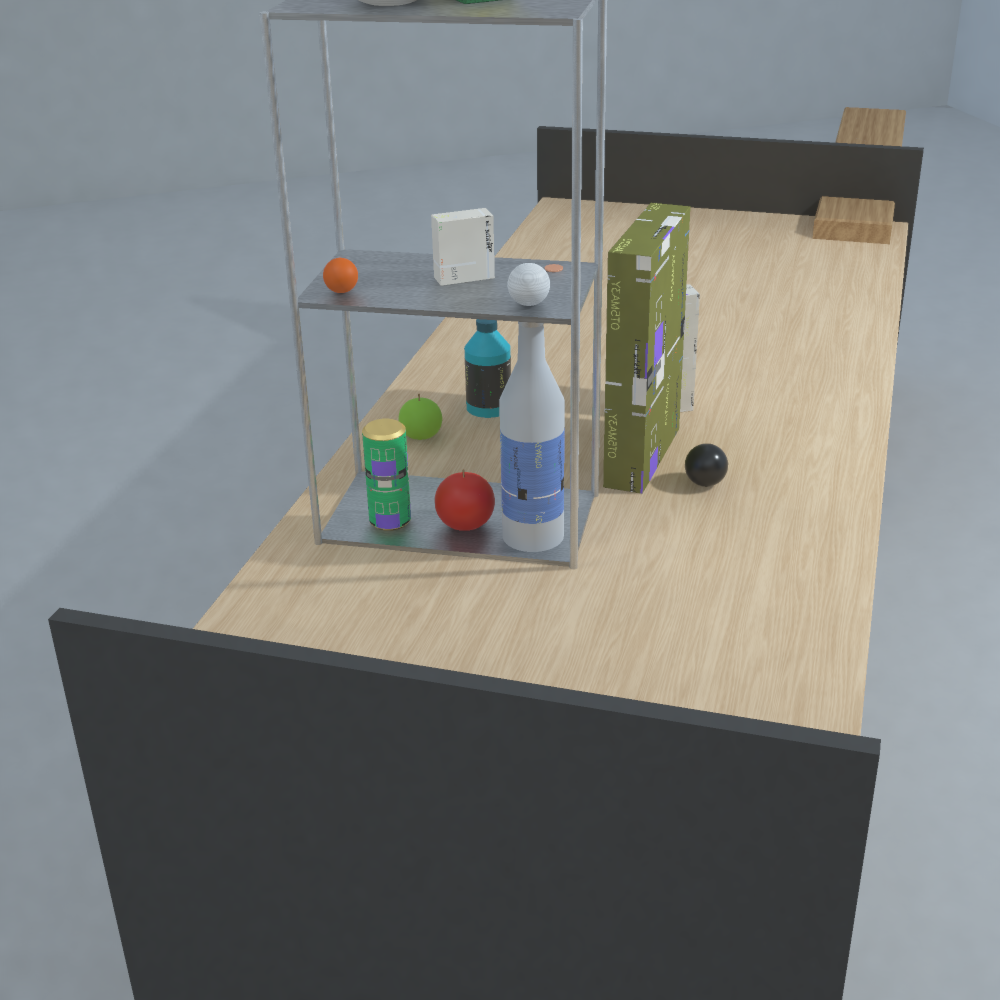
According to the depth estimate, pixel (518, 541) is 5.5 feet from the camera.
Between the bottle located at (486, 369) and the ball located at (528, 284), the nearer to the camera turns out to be the ball.
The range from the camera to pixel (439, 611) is 5.2 feet.
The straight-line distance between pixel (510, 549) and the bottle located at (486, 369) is 1.2 feet.
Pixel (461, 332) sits 7.4 feet from the camera.
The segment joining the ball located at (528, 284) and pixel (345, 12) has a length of 1.1 feet.
